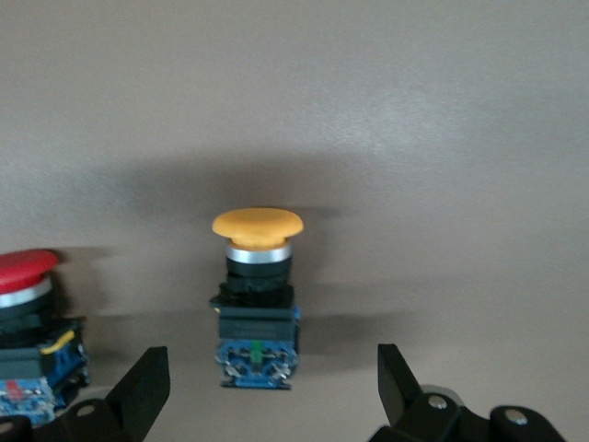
1. Align with the red-capped button at pixel (23,267): left or right? Answer in a sentence.
The lateral correction needed for the red-capped button at pixel (23,267) is to the left.
2. Left or right of the gripper: the white lip at pixel (15,298)? Answer in a sentence.
Aligning the TCP with the white lip at pixel (15,298) requires a shift to the left.
3. What horizontal-and-vertical displacement aligns the gripper with the yellow button at pixel (256,227)? Round it. Answer in a sentence.
For a straight-on approach to the yellow button at pixel (256,227), shift the end effector 1cm left and 6cm up.
